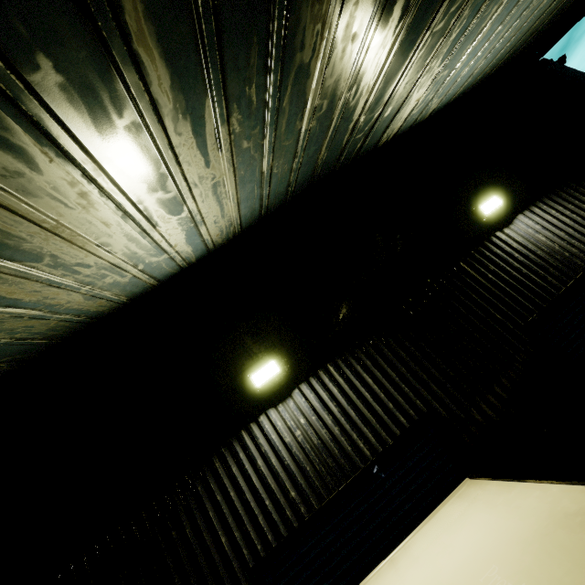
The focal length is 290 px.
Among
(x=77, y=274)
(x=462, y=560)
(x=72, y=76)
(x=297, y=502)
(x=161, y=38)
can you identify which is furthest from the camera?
(x=297, y=502)

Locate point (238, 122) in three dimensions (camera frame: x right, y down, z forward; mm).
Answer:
(-437, -1363, 2352)

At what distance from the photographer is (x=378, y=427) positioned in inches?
159

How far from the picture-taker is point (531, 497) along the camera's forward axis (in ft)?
7.13

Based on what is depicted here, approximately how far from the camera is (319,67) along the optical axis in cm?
237

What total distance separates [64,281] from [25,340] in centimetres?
121

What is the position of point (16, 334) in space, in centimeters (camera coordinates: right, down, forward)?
(-290, 44, 308)

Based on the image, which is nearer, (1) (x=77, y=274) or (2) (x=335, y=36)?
(2) (x=335, y=36)

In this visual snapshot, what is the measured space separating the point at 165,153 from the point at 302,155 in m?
1.90

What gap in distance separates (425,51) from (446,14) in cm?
39

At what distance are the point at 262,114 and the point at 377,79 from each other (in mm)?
1560

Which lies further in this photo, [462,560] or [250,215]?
[250,215]

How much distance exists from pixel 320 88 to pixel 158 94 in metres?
1.54

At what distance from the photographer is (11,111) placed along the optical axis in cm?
133

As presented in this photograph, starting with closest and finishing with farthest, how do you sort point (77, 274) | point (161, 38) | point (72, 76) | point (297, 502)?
point (72, 76) → point (161, 38) → point (77, 274) → point (297, 502)

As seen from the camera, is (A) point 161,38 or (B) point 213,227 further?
(B) point 213,227

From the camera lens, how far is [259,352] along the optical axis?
471 centimetres

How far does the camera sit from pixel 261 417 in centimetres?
426

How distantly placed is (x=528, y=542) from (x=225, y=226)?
4060 millimetres

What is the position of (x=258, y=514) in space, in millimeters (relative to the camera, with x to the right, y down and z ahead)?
(-439, 2836, 3742)

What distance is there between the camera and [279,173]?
3.62 metres

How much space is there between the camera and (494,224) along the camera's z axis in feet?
17.5

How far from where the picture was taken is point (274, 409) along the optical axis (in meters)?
4.30
